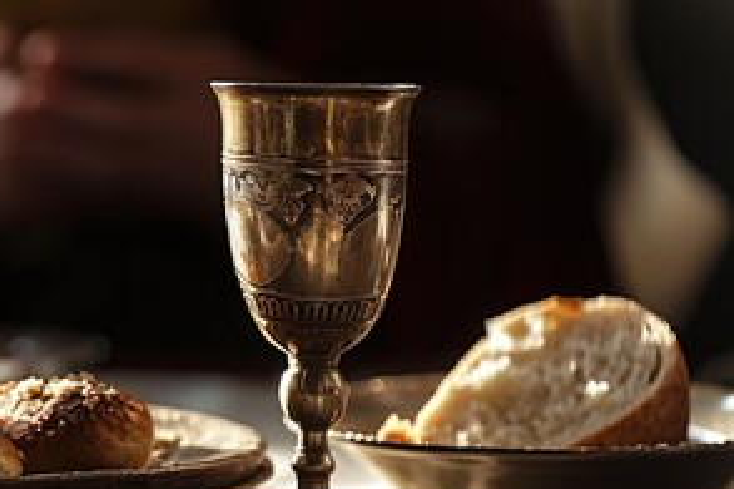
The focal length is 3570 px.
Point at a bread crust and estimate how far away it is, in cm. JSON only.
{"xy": [532, 344], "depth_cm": 129.2}
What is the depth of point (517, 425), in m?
1.269
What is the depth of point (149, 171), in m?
2.289
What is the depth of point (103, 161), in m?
2.260
